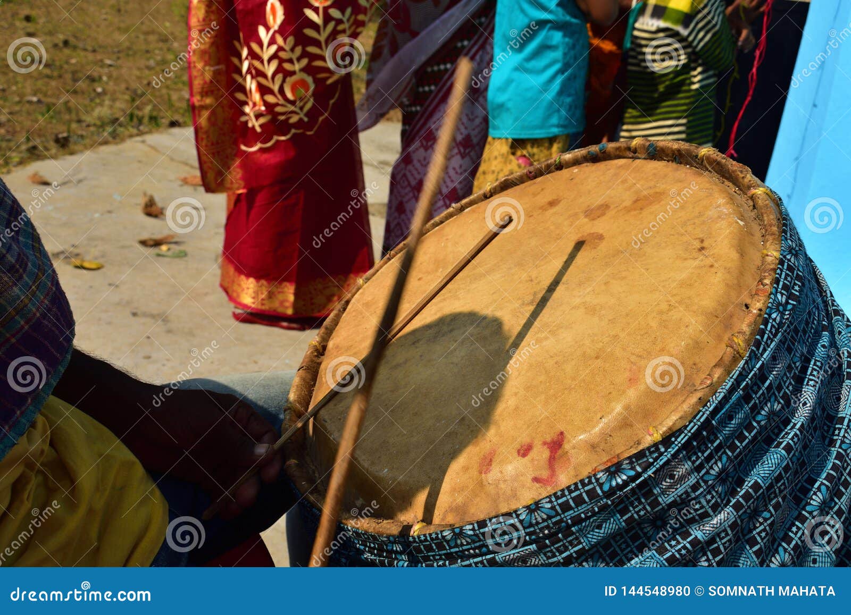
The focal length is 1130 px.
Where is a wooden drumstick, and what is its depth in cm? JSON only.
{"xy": [388, 319], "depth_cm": 76.4}
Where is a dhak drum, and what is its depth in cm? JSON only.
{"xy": [543, 334], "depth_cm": 89.3}
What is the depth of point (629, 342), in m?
0.84
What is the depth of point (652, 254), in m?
0.90
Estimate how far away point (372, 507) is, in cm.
87.3
